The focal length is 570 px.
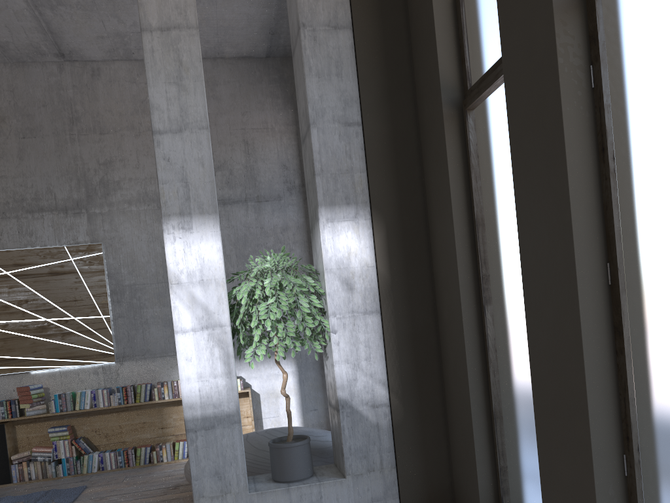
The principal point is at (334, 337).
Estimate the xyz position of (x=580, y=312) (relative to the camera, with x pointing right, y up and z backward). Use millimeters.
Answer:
(1144, 121, -2673)

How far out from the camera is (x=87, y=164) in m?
7.23

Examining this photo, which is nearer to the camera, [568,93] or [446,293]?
[568,93]

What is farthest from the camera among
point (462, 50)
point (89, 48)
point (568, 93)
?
point (89, 48)

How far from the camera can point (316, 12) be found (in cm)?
431

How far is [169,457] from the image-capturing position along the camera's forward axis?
720 cm

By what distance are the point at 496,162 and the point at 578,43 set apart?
1.10 m

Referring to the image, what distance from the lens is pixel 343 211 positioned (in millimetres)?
4372

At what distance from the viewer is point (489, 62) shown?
3662 mm

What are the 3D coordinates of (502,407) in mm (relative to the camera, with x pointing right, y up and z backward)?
(1169, -487, -4012)

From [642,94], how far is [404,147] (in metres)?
2.21

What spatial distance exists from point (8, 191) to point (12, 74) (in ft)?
4.72

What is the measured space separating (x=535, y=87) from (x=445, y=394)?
238 centimetres

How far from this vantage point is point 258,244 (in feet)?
25.0

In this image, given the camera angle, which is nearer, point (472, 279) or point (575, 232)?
point (575, 232)

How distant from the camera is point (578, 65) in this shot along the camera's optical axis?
2652 mm

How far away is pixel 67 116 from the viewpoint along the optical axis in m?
7.18

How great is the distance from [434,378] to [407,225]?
3.99 ft

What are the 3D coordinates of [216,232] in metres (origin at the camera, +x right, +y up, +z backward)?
(-0.87, 0.77, -4.21)

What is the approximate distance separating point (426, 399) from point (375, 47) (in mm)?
2735

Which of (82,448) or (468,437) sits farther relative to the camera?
(82,448)

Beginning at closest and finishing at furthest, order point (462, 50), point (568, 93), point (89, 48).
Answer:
point (568, 93) → point (462, 50) → point (89, 48)

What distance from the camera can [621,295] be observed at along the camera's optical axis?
2.64 m
